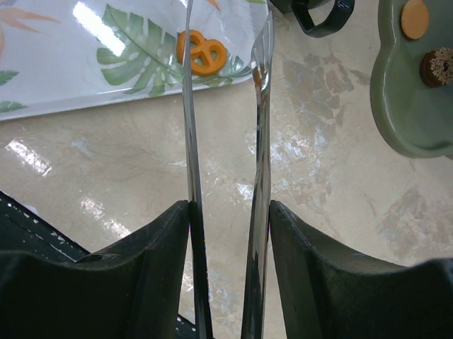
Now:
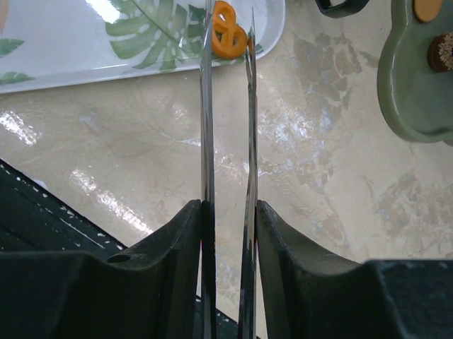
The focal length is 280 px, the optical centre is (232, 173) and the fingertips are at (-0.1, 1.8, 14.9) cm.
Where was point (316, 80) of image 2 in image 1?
[308, 99]
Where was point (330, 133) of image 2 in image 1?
[325, 151]
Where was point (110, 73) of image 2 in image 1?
[101, 98]
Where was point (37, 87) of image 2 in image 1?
[30, 114]
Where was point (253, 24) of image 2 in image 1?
[240, 49]
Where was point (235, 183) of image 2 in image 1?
[229, 205]
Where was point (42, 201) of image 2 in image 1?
[33, 227]
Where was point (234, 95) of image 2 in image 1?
[224, 117]
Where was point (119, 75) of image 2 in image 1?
[109, 101]
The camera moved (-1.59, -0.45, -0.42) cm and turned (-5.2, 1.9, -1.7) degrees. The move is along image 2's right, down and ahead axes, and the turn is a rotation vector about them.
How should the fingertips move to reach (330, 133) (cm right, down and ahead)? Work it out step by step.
Same point in image 1: (325, 151)
Lens distortion: small
With the camera's turn undone = (325, 151) rotated by (5.2, -1.9, 1.7) degrees = (317, 128)
Shift in x = 317 - 330 = -13 px
Pixels from centre = 317 - 232 = 85 px
Depth = (focal length * move right - pixels from centre * move ahead) / shift = (280 * (-1.59) - 85 * (-0.42)) / (-13) = (-445.2 - (-35.7)) / (-13) = -409.5 / (-13) = 31.5 cm
Right of the camera = (x - centre x) * depth / focal length = (330 - 232) * 31.5 / 280 = 11.0 cm
Down from the camera = (y - centre y) * depth / focal length = (133 - 173) * 31.5 / 280 = -4.5 cm
From the fingertips = (right, down, depth) - fingertips = (11.0, -4.5, 31.5) - (-0.1, 1.8, 14.9) = (11.1, -6.3, 16.6) cm
Between the fingers? no
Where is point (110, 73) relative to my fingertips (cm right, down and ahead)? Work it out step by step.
Same point in image 1: (101, 98)
Lens distortion: small
With the camera's turn undone = (101, 98) rotated by (5.2, -1.9, 1.7) degrees = (88, 64)
Shift in x = 88 - 110 = -22 px
Pixels from centre = 88 - 232 = -144 px
Depth = (focal length * move right - pixels from centre * move ahead) / shift = (280 * (-1.59) - (-144) * (-0.42)) / (-22) = (-445.2 - 60.48) / (-22) = -505.68 / (-22) = 23.0 cm
Right of the camera ≈ -10.1 cm
Down from the camera ≈ -8.4 cm
From the fingertips = (right, down, depth) - fingertips = (-10.1, -8.4, 23.0) - (-0.1, 1.8, 14.9) = (-10.0, -10.2, 8.1) cm
Between the fingers? no
